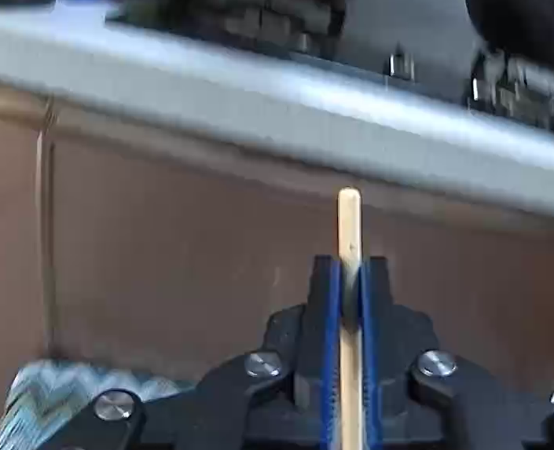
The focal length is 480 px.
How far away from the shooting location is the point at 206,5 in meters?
0.662

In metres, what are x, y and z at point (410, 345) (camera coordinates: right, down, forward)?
(0.026, 0.025, 0.093)

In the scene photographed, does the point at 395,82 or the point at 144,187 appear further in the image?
the point at 395,82

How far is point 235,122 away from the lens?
0.358 meters

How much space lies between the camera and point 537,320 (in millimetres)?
474

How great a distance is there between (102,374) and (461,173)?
422 mm

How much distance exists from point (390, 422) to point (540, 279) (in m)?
0.444

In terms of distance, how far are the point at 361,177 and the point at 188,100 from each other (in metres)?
0.149

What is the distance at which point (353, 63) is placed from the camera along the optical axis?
0.521 m

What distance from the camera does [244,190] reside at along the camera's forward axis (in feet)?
1.287

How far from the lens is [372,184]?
38.7cm

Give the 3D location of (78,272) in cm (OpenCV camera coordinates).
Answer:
(-19.3, 5.1, 44.2)

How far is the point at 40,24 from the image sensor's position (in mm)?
354

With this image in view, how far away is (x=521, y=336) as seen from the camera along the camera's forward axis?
1.594 ft

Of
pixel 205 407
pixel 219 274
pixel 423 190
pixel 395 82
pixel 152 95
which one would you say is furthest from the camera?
pixel 395 82

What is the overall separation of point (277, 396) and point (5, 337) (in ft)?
1.756

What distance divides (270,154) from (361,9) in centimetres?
61.5

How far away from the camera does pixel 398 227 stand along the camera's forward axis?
0.408 m

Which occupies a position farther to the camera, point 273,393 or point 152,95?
point 152,95

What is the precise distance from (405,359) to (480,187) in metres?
0.332

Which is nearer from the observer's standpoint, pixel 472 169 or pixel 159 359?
pixel 472 169

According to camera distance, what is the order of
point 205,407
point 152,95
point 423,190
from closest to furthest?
point 205,407, point 152,95, point 423,190

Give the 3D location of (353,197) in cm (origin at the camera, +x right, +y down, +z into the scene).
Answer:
(2.0, -0.7, 12.6)
